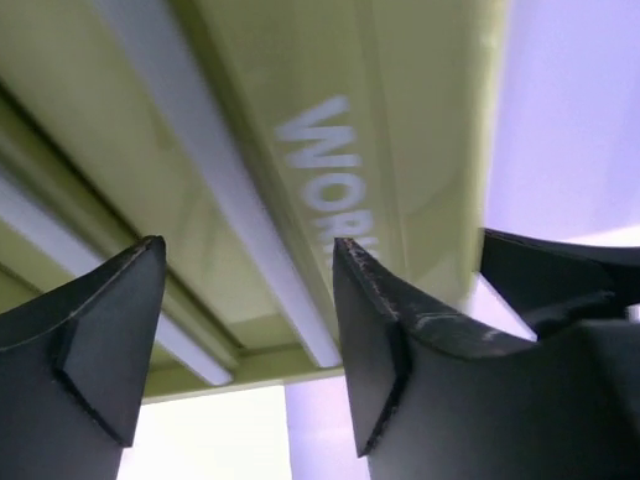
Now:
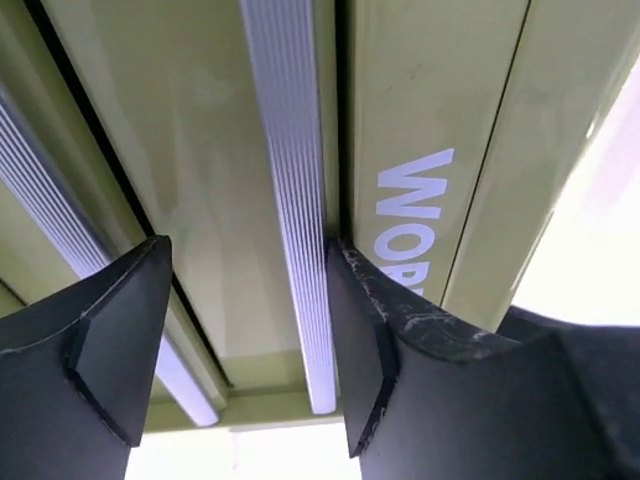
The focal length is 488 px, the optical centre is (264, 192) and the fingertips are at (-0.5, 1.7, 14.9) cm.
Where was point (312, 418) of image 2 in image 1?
[320, 371]
